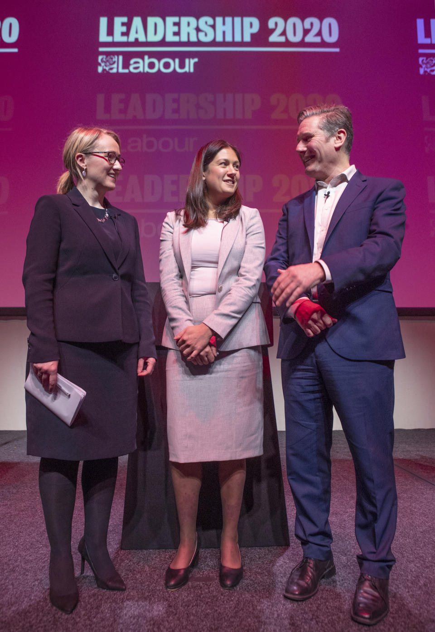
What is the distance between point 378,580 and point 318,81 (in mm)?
3469

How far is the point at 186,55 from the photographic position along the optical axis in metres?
3.51

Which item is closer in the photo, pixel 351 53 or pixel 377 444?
pixel 377 444

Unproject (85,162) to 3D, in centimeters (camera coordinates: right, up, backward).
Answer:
(-49, 57, -161)

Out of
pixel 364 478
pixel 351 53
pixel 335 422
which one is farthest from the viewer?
pixel 335 422

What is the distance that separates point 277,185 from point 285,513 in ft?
8.26

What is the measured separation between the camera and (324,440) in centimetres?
155

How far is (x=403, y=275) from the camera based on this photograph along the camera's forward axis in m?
3.56

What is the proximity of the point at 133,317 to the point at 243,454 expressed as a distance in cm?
66

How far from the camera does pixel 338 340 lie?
4.71ft

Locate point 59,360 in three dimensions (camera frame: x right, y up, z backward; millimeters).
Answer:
(-529, -150, -1447)

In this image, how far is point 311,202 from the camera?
1.65 m

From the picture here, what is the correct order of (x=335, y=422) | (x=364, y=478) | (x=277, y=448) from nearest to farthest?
(x=364, y=478)
(x=277, y=448)
(x=335, y=422)

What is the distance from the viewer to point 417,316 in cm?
399

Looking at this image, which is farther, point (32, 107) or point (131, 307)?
point (32, 107)

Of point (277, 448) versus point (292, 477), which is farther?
point (277, 448)

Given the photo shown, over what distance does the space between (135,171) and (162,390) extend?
221 centimetres

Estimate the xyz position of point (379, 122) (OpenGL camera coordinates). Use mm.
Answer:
(1298, 1549, -3461)

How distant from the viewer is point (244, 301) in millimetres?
1629

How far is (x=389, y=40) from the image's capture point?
3453 millimetres

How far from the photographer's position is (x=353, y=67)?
3469 mm

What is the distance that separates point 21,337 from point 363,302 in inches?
138

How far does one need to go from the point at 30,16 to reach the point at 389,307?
3739 mm
